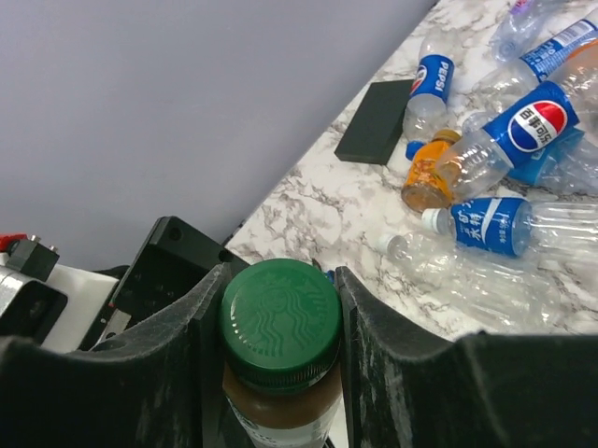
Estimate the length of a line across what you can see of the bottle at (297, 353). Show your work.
Real size ≈ 3.3 cm
Edge pixels: (226, 353), (337, 353)
Size in pixels = 337 − 226 = 111 px
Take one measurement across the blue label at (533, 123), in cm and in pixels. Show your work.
Real size ≈ 5.4 cm
Edge pixels: (517, 102), (548, 143)
Size in pixels = √((548 − 517)² + (143 − 102)²) = 51 px
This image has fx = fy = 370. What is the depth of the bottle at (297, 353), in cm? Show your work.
Depth = focal length × real size ÷ size in pixels = 370 × 3.3 ÷ 111 = 11.0 cm
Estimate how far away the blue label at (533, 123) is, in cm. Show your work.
Depth = focal length × real size ÷ size in pixels = 370 × 5.4 ÷ 51 = 39.2 cm
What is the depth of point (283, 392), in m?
0.110
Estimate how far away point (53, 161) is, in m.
0.569
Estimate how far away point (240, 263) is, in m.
0.226
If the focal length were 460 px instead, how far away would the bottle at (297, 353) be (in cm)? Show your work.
Depth = focal length × real size ÷ size in pixels = 460 × 3.3 ÷ 111 = 13.7 cm
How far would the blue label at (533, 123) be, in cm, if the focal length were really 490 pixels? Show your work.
Depth = focal length × real size ÷ size in pixels = 490 × 5.4 ÷ 51 = 51.9 cm
